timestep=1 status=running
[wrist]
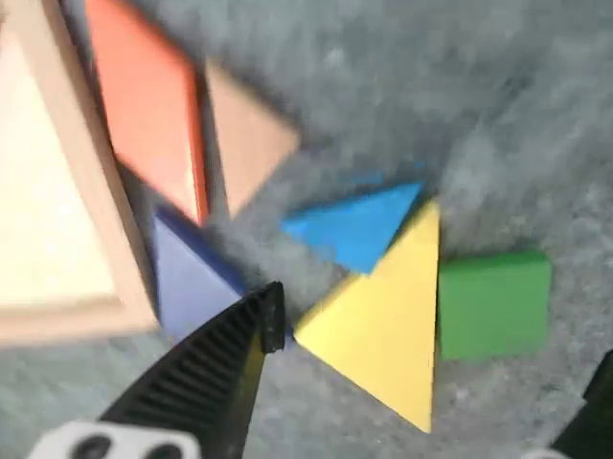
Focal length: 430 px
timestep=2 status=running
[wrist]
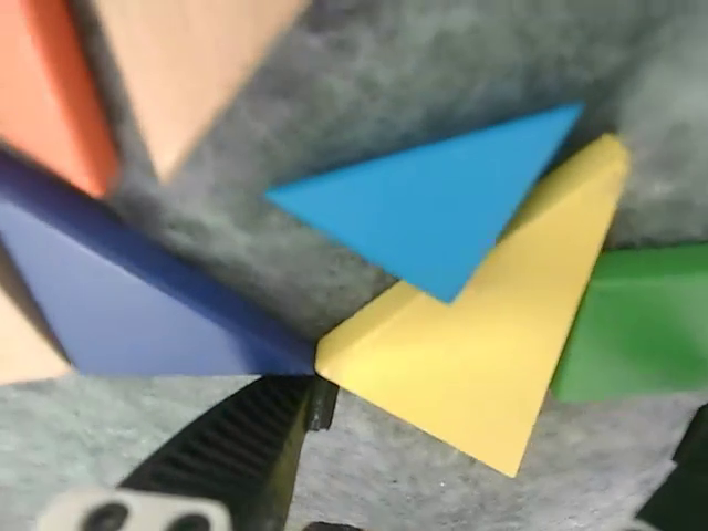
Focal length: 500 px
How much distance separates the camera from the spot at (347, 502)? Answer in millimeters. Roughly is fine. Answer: 154 mm.
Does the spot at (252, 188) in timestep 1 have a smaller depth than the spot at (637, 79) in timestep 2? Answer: No.
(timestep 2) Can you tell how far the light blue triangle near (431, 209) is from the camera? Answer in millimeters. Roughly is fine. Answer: 77 mm.
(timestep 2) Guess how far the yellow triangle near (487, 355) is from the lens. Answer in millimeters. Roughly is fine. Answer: 98 mm.
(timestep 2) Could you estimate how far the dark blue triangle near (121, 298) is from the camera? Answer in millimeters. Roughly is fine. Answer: 91 mm.
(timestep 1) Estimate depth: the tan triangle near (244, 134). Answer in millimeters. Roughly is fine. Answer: 129 mm.
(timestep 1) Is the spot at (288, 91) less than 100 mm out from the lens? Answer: No.
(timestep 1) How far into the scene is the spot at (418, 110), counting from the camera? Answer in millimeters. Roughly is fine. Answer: 132 mm.
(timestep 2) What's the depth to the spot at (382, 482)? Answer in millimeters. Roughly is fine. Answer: 146 mm.
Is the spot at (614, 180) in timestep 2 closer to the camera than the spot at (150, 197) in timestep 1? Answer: Yes.
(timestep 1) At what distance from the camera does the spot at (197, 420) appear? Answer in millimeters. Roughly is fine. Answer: 80 mm.
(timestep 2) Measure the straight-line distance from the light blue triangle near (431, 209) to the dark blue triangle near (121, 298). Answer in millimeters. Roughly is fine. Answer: 58 mm.
